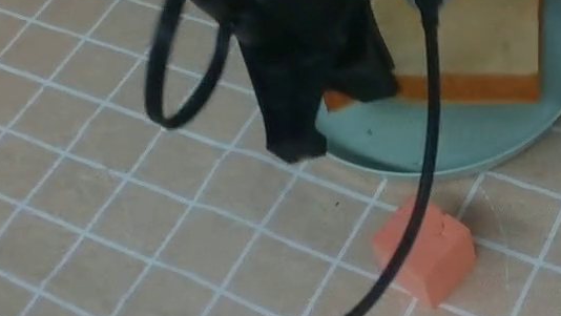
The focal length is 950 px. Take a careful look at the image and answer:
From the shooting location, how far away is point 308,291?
0.503 meters

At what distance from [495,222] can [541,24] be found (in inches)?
4.50

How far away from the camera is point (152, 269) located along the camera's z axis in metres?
0.540

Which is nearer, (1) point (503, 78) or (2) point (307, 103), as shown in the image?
(2) point (307, 103)

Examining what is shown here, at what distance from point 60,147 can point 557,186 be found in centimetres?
30.8

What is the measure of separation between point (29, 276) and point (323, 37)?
0.795 feet

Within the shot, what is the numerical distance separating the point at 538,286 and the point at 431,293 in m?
0.055

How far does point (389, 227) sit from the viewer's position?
46.4cm

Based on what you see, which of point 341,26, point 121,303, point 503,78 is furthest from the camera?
point 121,303

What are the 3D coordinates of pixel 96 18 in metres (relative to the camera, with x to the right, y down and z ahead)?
(-0.127, -0.097, 0.677)

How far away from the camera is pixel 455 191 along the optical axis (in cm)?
51.0

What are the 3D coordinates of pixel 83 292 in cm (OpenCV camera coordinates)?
(-10.8, 7.4, 54.5)

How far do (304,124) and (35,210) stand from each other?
0.730 feet

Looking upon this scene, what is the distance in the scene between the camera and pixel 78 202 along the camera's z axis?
58.4 cm

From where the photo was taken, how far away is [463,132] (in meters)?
0.522

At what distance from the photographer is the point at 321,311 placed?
0.493 m

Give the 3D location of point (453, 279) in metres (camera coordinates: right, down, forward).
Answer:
(0.086, 0.061, 0.470)

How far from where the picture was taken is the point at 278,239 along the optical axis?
0.527 meters

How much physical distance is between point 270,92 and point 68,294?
0.604 feet

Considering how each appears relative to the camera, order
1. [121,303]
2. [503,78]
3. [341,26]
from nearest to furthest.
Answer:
1. [341,26]
2. [503,78]
3. [121,303]

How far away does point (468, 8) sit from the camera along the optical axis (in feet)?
1.703
